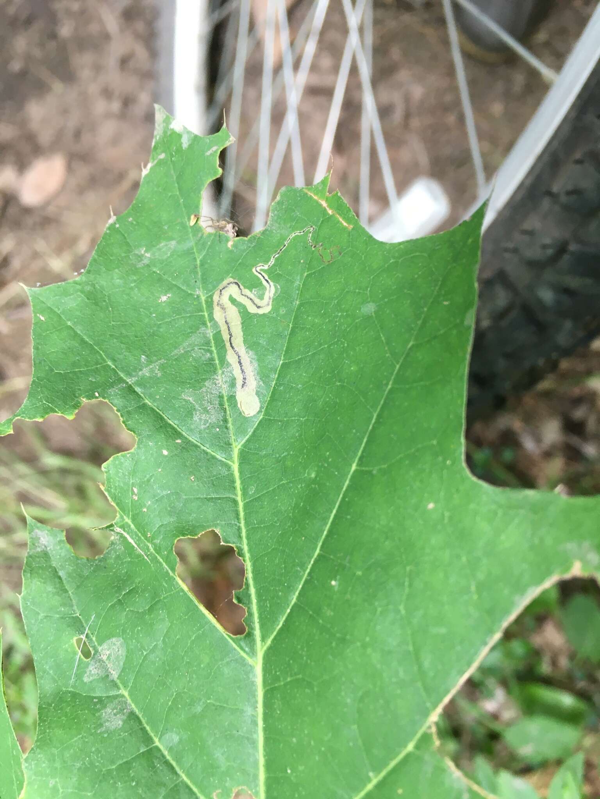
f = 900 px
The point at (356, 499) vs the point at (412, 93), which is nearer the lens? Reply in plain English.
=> It looks like the point at (356, 499) is nearer.
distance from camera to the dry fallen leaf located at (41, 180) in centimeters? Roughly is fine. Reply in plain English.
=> About 80 centimetres.
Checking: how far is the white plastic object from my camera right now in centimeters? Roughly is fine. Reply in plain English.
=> Roughly 74 centimetres.
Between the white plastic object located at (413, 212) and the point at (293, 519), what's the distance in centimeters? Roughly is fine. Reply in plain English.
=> Somewhere around 40 centimetres.
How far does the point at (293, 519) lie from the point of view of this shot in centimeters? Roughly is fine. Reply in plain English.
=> It's about 41 centimetres away.
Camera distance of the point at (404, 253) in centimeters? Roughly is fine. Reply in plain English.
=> About 40 centimetres from the camera.
